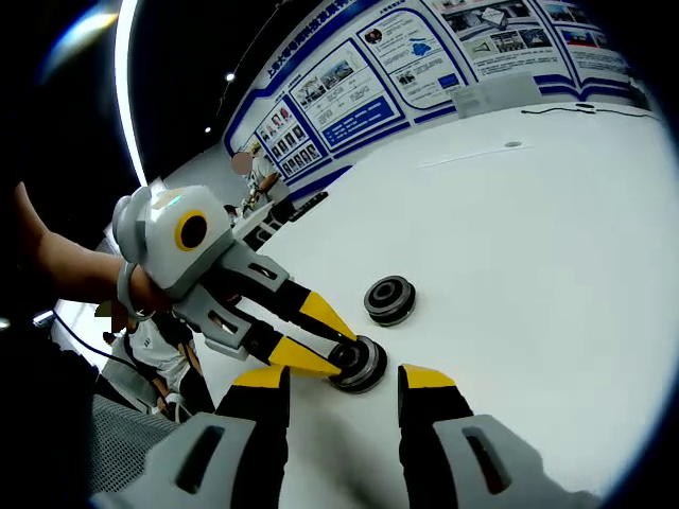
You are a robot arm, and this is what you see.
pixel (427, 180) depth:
382mm.
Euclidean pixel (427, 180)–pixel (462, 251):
240mm.
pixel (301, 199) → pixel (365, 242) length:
3524mm.
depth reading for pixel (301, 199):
3614mm.
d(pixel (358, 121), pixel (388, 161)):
1863mm.
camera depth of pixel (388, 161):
672mm.
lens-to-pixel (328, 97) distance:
2009mm.
